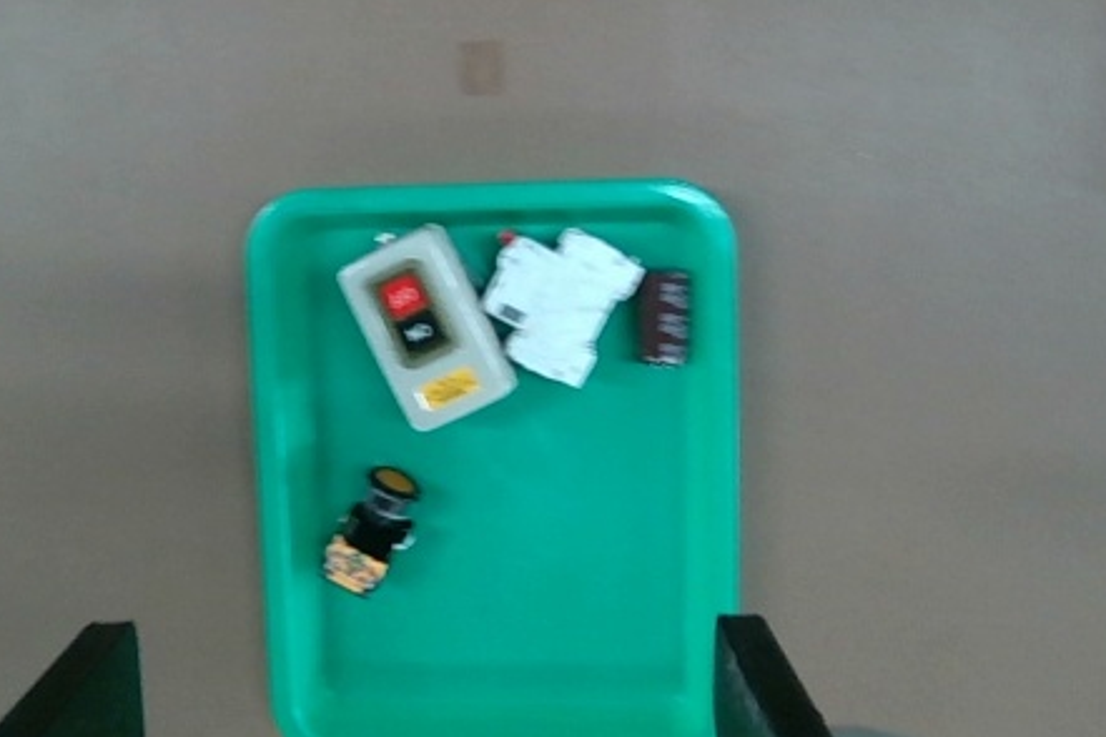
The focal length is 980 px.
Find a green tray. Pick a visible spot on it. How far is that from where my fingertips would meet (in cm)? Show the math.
Where the fingertips would meet: at (433, 636), depth ≈ 16.4 cm
Green tray: at (540, 635), depth ≈ 56.9 cm
Forward = object depth - fingertip depth = 56.9 - 16.4 = 40.5 cm
Right of the fingertips ≈ 3.7 cm
Down from the fingertips ≈ 15.3 cm
Straight-line distance = √(forward² + right² + down²) = √(40.5² + 3.7² + 15.3²) = 43.5 cm
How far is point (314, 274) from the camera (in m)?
0.555
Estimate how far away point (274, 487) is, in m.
0.541
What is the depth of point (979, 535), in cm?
54.8
